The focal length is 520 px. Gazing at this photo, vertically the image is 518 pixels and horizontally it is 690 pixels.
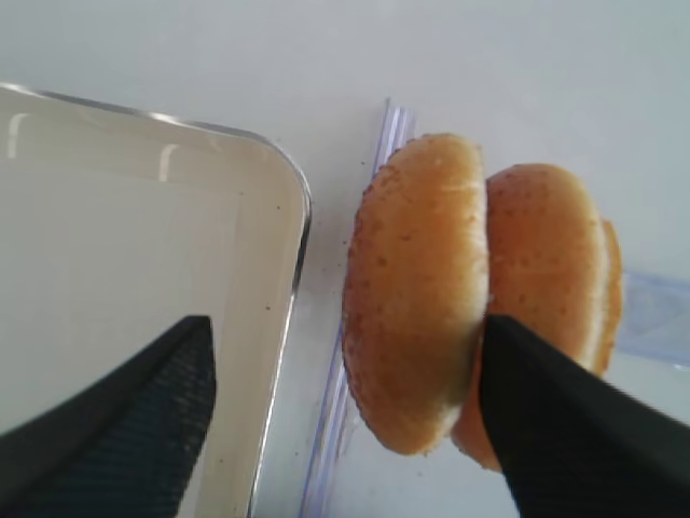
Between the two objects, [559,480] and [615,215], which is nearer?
[559,480]

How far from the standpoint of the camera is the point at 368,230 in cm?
13.4

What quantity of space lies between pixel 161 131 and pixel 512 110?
143 millimetres

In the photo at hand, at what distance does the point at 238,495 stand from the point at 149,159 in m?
0.15

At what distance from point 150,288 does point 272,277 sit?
0.172ft

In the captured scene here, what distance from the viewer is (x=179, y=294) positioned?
22.6 cm

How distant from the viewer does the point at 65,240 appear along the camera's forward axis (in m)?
0.23

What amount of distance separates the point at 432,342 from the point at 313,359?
124mm

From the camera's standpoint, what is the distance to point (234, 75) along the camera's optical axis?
217mm

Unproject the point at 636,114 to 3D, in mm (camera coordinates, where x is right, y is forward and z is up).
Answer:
(114, 210, 50)

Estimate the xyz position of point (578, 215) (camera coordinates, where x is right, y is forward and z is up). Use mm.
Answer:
(59, 135, 7)

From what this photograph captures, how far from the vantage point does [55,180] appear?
0.22 m

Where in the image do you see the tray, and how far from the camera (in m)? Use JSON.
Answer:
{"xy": [130, 233], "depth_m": 0.224}

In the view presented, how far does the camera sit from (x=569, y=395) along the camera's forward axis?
0.274 ft

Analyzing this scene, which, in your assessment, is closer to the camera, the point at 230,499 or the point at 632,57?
the point at 632,57

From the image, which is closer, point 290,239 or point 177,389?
point 177,389

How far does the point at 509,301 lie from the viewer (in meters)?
0.13

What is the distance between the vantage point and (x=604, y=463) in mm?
69
